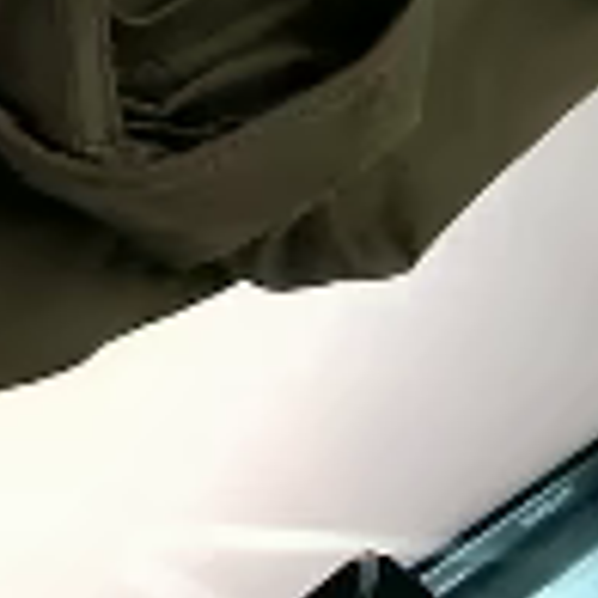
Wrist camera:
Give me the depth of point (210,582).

I'd estimate 48.2 cm.

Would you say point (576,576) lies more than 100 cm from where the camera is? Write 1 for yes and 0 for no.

0

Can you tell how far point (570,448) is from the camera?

About 54.8 cm from the camera.

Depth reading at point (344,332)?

Roughly 49.2 cm from the viewpoint.

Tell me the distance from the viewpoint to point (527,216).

Somewhere near 52.2 cm.

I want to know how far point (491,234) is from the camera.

51.6 cm, roughly.

